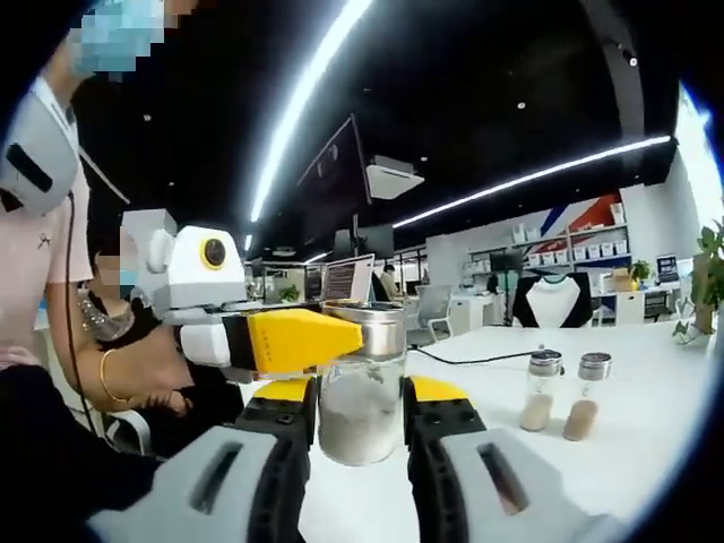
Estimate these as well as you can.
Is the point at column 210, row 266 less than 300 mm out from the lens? yep
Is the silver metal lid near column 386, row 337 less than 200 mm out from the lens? yep
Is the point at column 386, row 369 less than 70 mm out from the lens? nope
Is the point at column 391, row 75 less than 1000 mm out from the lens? nope
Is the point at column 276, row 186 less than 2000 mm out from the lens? nope
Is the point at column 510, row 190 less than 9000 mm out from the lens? yep
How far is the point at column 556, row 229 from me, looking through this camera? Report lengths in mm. approximately 3700 mm
